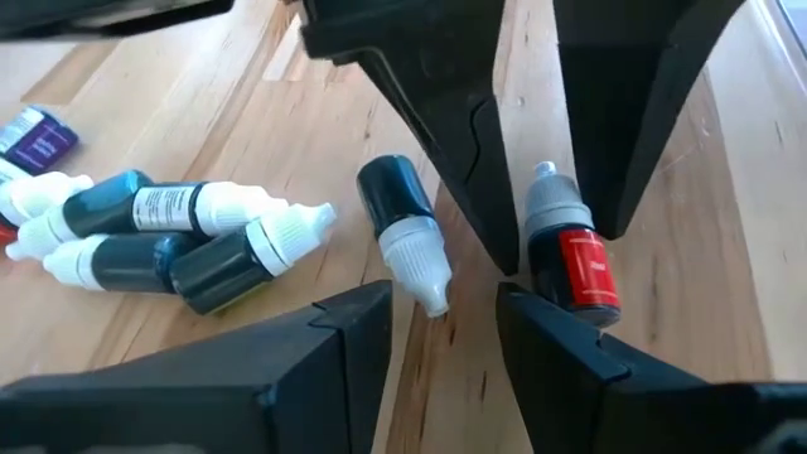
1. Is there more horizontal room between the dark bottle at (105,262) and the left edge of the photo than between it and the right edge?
no
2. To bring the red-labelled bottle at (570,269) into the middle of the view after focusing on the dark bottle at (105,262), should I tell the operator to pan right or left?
right
